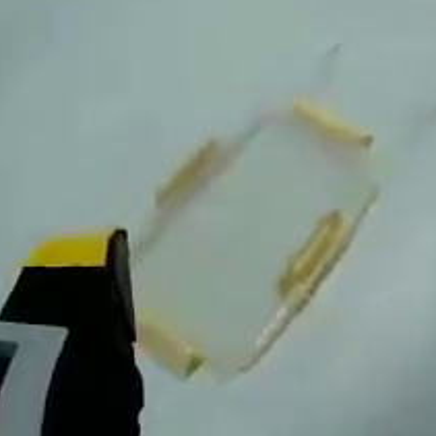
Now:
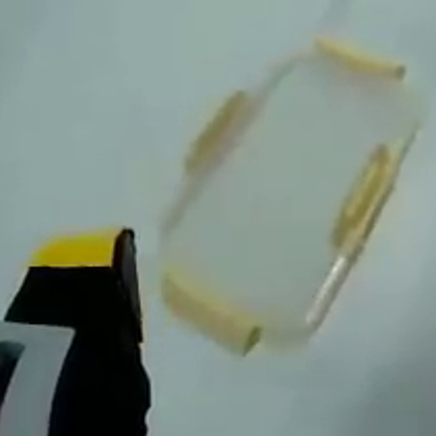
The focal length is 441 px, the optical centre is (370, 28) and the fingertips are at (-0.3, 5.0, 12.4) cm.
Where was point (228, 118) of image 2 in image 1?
[202, 163]
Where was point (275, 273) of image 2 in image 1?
[225, 311]
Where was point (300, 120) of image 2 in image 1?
[267, 175]
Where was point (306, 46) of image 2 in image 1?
[284, 106]
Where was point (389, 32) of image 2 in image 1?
[365, 99]
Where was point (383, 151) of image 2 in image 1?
[336, 216]
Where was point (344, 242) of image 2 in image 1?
[289, 293]
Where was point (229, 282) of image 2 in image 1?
[183, 312]
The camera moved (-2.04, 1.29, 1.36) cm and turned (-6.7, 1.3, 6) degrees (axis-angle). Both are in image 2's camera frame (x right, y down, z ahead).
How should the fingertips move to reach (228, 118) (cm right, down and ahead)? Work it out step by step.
Match in image 1: (202, 163)
Lens distortion: too large to triangulate
Depth by eye ≈ 25.1 cm
Right of the camera ≈ -8.6 cm
Down from the camera ≈ 5.4 cm
From the fingertips = (right, down, depth) - fingertips = (-8.6, 5.4, 25.1) - (-0.3, 5.0, 12.4) = (-8.3, 0.4, 12.7) cm
Would the fingertips close on that exact spot? no
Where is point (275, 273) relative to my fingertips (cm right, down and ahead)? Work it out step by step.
Match in image 1: (225, 311)
Lens distortion: too large to triangulate
Depth by eye ≈ 20.4 cm
Right of the camera ≈ -5.0 cm
Down from the camera ≈ 13.0 cm
From the fingertips = (right, down, depth) - fingertips = (-5.0, 13.0, 20.4) - (-0.3, 5.0, 12.4) = (-4.7, 8.0, 8.0) cm
Would the fingertips close on that exact spot? no
